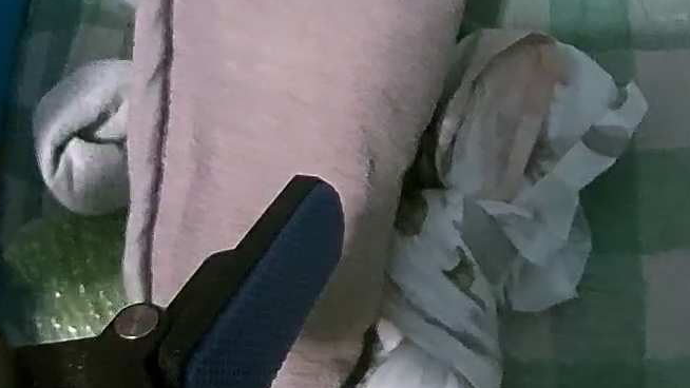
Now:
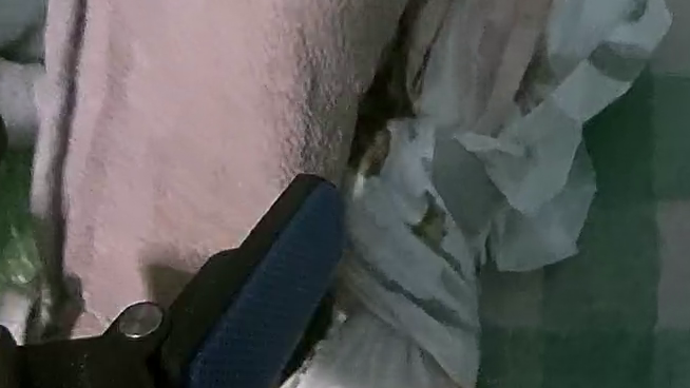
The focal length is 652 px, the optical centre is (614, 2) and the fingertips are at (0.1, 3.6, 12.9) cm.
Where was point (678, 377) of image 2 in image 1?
out of view
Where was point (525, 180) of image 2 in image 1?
[535, 237]
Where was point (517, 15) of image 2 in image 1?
[525, 106]
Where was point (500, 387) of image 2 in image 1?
out of view
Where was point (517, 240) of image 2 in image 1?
[529, 286]
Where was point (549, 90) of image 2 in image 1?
[551, 165]
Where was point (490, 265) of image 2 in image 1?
[507, 306]
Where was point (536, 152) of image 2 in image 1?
[543, 214]
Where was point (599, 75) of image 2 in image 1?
[591, 152]
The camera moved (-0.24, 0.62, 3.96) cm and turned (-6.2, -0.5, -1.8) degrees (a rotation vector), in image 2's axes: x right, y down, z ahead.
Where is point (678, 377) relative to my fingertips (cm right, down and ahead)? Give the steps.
In image 1: out of view, so can't triangulate
Depth by eye ≈ 14.9 cm
Right of the camera ≈ 1.7 cm
Down from the camera ≈ 9.8 cm
From the fingertips = (right, down, depth) − fingertips = (1.7, 9.8, 14.9) − (0.1, 3.6, 12.9) = (1.6, 6.2, 2.0) cm
Would the fingertips close on that exact spot? no
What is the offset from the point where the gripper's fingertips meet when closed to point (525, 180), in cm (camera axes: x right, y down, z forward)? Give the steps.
In image 1: (535, 237)
Lens distortion: too large to triangulate
Depth by eye ≈ 14.3 cm
Right of the camera = (x − centre x) × depth ÷ focal length = (525 − 614) × 14.3 ÷ 652 = -2.0 cm
Down from the camera = (y − centre y) × depth ÷ focal length = (180 − 2) × 14.3 ÷ 652 = 3.9 cm
From the fingertips = (right, down, depth) − fingertips = (-2.0, 3.9, 14.3) − (0.1, 3.6, 12.9) = (-2.1, 0.3, 1.4) cm
Would the fingertips close on that exact spot? maybe
